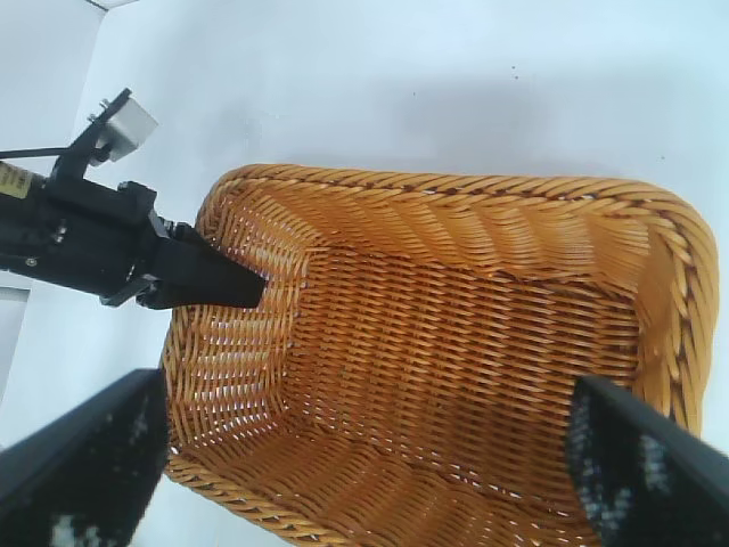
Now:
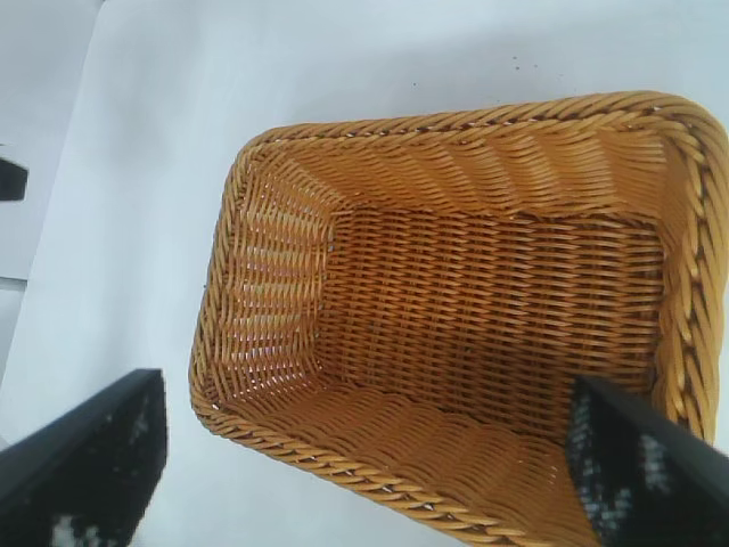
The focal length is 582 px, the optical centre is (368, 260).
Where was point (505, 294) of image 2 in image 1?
[479, 352]
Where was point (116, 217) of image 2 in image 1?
hidden
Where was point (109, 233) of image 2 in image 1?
hidden
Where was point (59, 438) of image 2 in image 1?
on the gripper
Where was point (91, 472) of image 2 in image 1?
on the gripper
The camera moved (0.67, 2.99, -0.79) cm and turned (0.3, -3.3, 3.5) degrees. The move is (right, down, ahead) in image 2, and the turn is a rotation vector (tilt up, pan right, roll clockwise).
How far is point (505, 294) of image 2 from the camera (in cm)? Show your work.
In image 1: (479, 352)
Lens distortion: small
With the camera's turn undone = (479, 352) rotated by (-0.3, 3.3, -3.5) degrees = (520, 348)
Shift in y = 348 - 294 = 54 px
Pixels from centre = 348 - 260 = 88 px
Depth = (focal length * move down - pixels from centre * move ahead) / shift = (582 * 2.99 - 88 * (-0.79)) / 54 = (1740.18 - (-69.52)) / 54 = 1809.7 / 54 = 33.5 cm
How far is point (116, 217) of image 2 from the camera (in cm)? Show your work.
In image 1: hidden, so can't triangulate
Depth ≈ 60.7 cm
